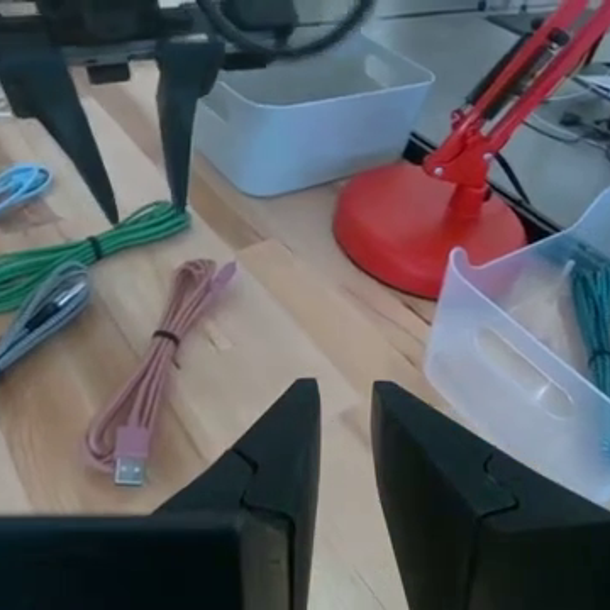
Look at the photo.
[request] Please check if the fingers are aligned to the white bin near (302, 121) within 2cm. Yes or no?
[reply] no
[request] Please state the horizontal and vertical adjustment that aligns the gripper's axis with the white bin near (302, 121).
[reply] left by 0.5cm, up by 4.2cm
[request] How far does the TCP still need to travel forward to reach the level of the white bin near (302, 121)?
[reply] 33.1cm
